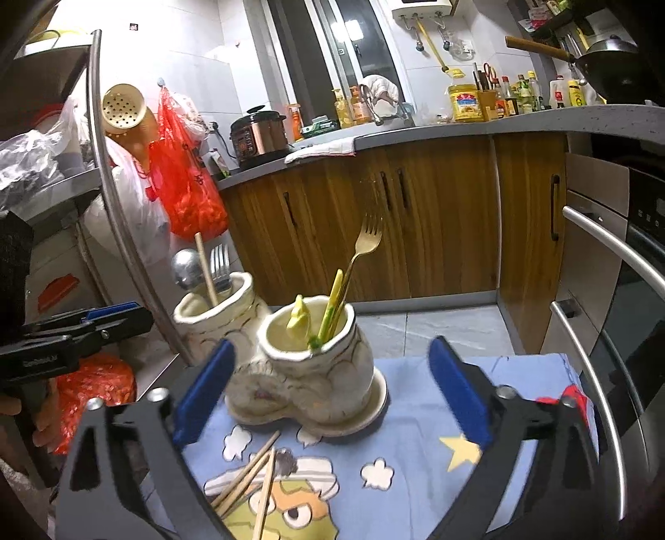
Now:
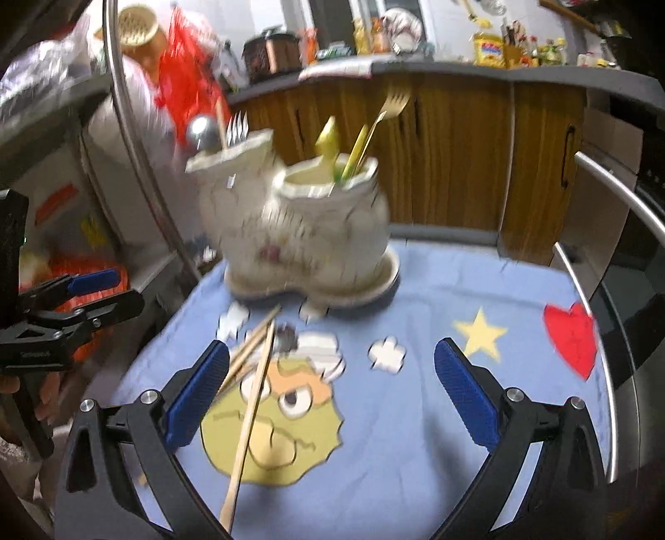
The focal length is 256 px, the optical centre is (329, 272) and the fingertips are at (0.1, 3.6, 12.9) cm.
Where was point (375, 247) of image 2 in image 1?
[359, 388]
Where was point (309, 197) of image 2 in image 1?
[290, 360]
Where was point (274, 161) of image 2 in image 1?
[257, 306]
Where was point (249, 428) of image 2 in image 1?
[259, 535]
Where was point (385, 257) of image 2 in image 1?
[374, 381]
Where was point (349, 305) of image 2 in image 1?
[340, 434]
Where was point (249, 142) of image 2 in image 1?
[232, 287]
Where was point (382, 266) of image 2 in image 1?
[371, 393]
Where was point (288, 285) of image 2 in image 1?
[284, 417]
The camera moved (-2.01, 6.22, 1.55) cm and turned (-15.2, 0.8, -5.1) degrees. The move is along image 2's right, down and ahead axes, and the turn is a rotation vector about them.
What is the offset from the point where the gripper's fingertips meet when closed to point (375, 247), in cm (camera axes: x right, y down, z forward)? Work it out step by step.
In image 1: (359, 388)
Lens distortion: too large to triangulate
Depth by eye ≈ 19.7 cm
Right of the camera = (x - centre x) * depth / focal length = (375 - 329) * 19.7 / 256 = 3.5 cm
Down from the camera = (y - centre y) * depth / focal length = (247 - 272) * 19.7 / 256 = -1.9 cm
From the fingertips = (right, down, depth) - fingertips = (3.5, -1.9, 19.7) - (0.1, 3.6, 12.9) = (3.4, -5.5, 6.8) cm
Is that point where the fingertips would close? no
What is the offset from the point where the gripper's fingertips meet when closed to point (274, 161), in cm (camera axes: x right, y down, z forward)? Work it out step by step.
In image 1: (257, 306)
Lens distortion: too large to triangulate
Depth by eye ≈ 20.1 cm
Right of the camera ≈ -4.7 cm
Down from the camera ≈ -9.5 cm
From the fingertips = (right, down, depth) - fingertips = (-4.7, -9.5, 20.1) - (0.1, 3.6, 12.9) = (-4.8, -13.1, 7.2) cm
Is that point where the fingertips would close? no
